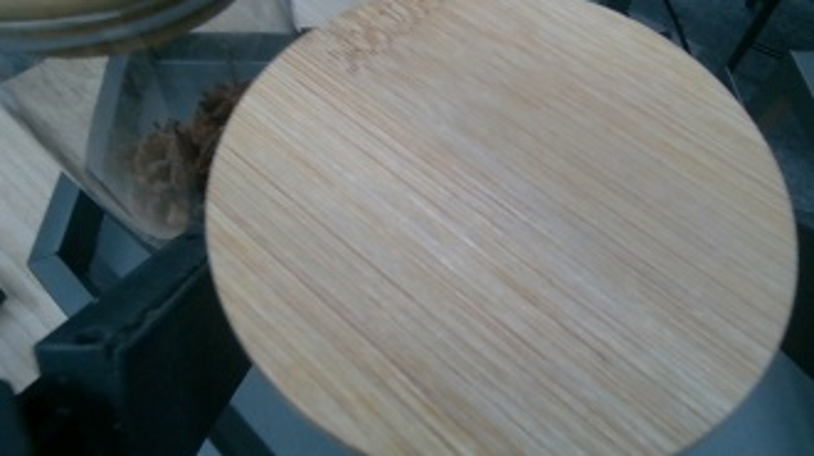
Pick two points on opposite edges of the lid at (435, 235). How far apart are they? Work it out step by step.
Physical size ~ 6.7 cm
Edges: (208, 235), (795, 235)
Apparent size = 795 - 208 = 587 px
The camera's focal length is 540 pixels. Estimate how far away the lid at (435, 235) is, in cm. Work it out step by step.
Depth = focal length * physical size / apparent size = 540 * 6.7 / 587 = 6.2 cm
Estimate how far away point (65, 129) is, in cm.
10.1
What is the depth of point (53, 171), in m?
0.378
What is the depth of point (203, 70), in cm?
9.8
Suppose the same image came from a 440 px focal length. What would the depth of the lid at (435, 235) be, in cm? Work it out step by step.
Depth = focal length * physical size / apparent size = 440 * 6.7 / 587 = 5.0 cm
